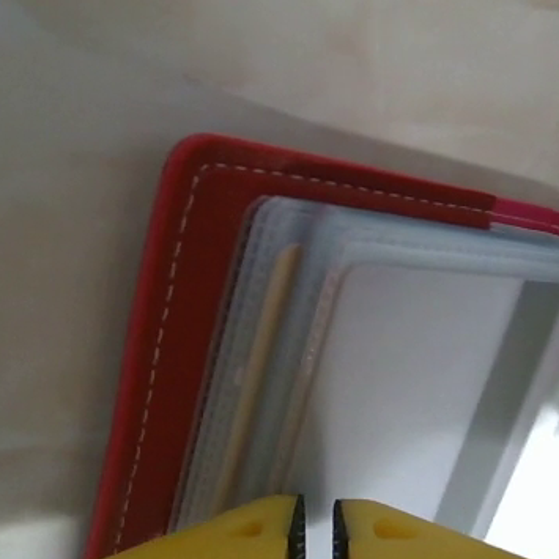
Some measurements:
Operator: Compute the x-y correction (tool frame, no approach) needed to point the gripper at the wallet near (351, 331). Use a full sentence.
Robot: The sideways and vertical offset from the gripper's axis to the wallet near (351, 331) is 0.4 cm right and 2.8 cm up.
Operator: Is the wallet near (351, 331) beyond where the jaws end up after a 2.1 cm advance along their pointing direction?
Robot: no
